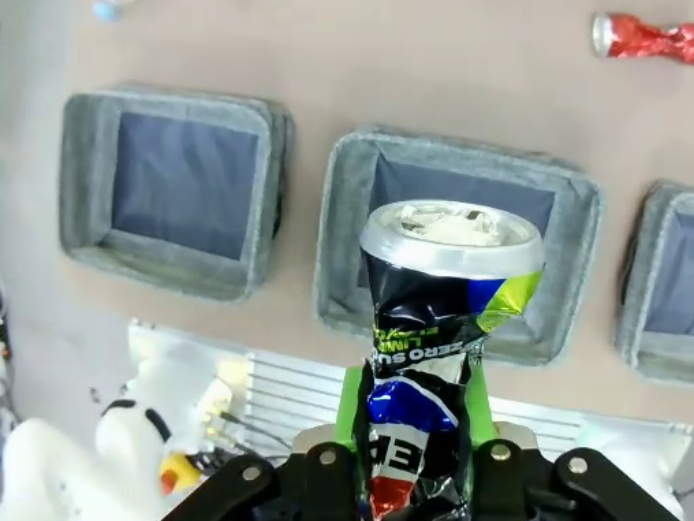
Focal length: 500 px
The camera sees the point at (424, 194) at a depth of 55cm.
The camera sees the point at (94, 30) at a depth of 57cm.
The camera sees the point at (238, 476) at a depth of 10cm.
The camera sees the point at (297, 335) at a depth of 64cm.
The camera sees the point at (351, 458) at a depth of 11cm.
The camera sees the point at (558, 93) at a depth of 50cm.
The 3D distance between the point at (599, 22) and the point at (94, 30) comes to 64cm.
